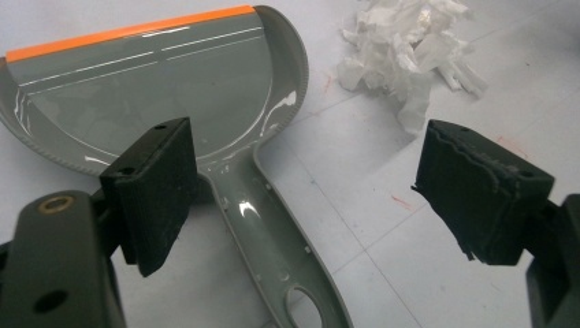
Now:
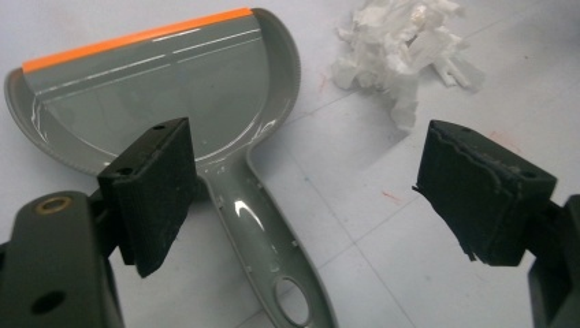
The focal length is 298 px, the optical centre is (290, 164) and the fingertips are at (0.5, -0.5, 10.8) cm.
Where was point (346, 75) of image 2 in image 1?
[353, 76]
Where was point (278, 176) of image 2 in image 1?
[283, 179]
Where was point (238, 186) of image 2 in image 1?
[244, 187]
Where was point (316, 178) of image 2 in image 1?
[323, 181]
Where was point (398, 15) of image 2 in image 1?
[407, 15]
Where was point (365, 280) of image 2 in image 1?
[379, 291]
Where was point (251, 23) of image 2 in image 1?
[252, 21]
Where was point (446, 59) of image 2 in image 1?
[451, 63]
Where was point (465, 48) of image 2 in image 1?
[470, 53]
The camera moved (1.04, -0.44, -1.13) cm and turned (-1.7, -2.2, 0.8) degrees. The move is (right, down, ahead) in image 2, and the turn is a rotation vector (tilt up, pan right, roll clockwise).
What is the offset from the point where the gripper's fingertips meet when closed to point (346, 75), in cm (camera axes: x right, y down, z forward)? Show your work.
In image 1: (353, 76)
Lens distortion: small
Without the rotation = (353, 76) rotated by (1.7, 2.2, -0.8) degrees = (364, 64)
Disparity in x = 364 - 346 = 18 px
Pixels from centre = 364 - 290 = 74 px
Depth = (focal length × move right - pixels from centre × move ahead) / disparity = (298 × 1.04 - 74 × (-1.13)) / 18 = (309.92 - (-83.62)) / 18 = 393.54 / 18 = 21.9 cm
Right of the camera = (x - centre x) × depth / focal length = (346 - 290) × 21.9 / 298 = 4.1 cm
Down from the camera = (y - centre y) × depth / focal length = (75 - 164) × 21.9 / 298 = -6.5 cm
From the fingertips = (right, down, depth) - fingertips = (4.1, -6.5, 21.9) - (0.5, -0.5, 10.8) = (3.6, -6.0, 11.1) cm
Between the fingers? no
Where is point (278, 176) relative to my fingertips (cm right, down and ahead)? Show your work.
In image 1: (283, 179)
Lens distortion: small
Without the rotation = (283, 179) rotated by (1.7, 2.2, -0.8) degrees = (295, 170)
Disparity in x = 295 - 278 = 17 px
Pixels from centre = 295 - 290 = 5 px
Depth = (focal length × move right - pixels from centre × move ahead) / disparity = (298 × 1.04 - 5 × (-1.13)) / 17 = (309.92 - (-5.65)) / 17 = 315.57 / 17 = 18.6 cm
Right of the camera = (x - centre x) × depth / focal length = (278 - 290) × 18.6 / 298 = -0.7 cm
Down from the camera = (y - centre y) × depth / focal length = (176 - 164) × 18.6 / 298 = 0.7 cm
From the fingertips = (right, down, depth) - fingertips = (-0.7, 0.7, 18.6) - (0.5, -0.5, 10.8) = (-1.2, 1.2, 7.8) cm
Between the fingers? no
